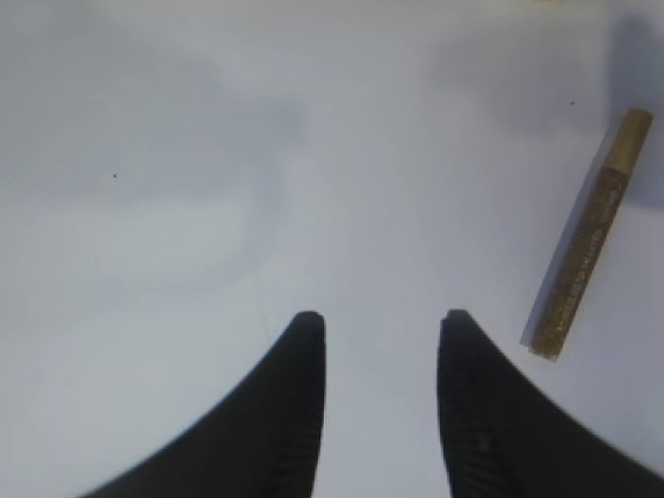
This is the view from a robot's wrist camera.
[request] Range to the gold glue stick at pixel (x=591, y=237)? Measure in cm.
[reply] 27.9 cm or so.
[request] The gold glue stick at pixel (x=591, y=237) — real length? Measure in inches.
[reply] Around 5.1 in long.
